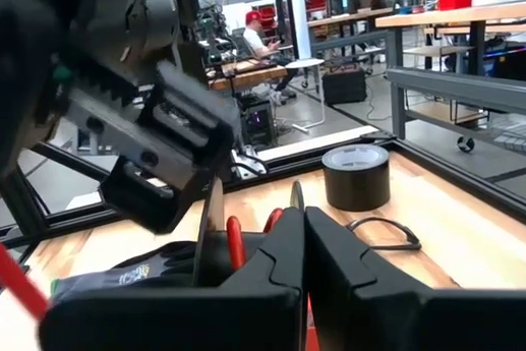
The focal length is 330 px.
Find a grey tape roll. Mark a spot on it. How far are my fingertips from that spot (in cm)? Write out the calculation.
Where the fingertips would meet: at (303, 220), depth: about 10.9 cm
Grey tape roll: at (357, 171), depth: about 49.0 cm
Ahead = object depth - fingertip depth = 49.0 - 10.9 = 38.1 cm
Right of the fingertips: about 11.8 cm
Down from the fingertips: about -0.9 cm
Total distance = sqrt(ahead^2 + right^2 + down^2) = sqrt(38.1^2 + 11.8^2 + (-0.9)^2) = 39.9 cm
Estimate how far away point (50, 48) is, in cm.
9.6
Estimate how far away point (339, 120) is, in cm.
339.1
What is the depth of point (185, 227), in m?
0.565
